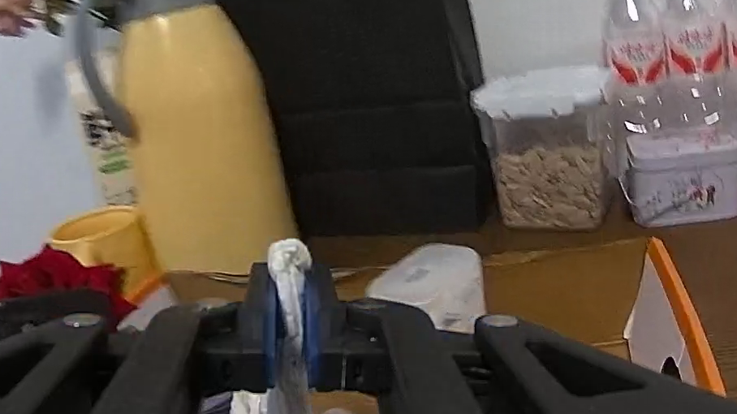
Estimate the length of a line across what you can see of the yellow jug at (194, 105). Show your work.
True size ≈ 13.0 cm
Opposite edges: (122, 135), (260, 79)
Size in pixels = √((260 - 122)² + (135 - 79)²) = 149 px
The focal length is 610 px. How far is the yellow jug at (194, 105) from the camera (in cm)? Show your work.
Distance = focal length · true size / size in pixels = 610 · 13.0 / 149 = 53.2 cm
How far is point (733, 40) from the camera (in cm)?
44.5
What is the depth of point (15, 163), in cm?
102.1
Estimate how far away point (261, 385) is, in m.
0.092
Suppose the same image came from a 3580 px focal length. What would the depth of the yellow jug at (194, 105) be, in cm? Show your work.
Distance = focal length · true size / size in pixels = 3580 · 13.0 / 149 = 312.3 cm
